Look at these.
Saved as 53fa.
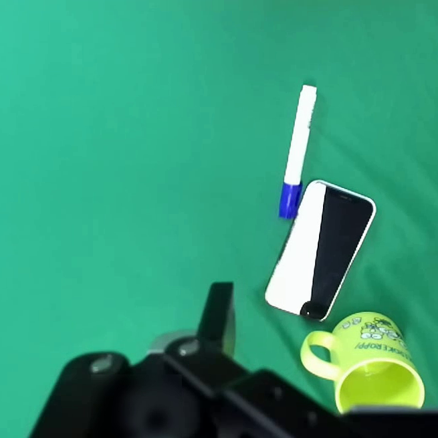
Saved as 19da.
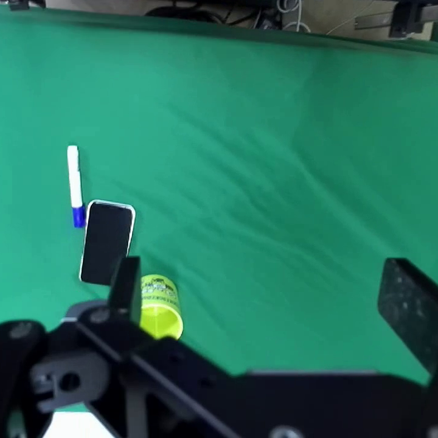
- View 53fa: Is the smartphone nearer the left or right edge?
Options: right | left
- right
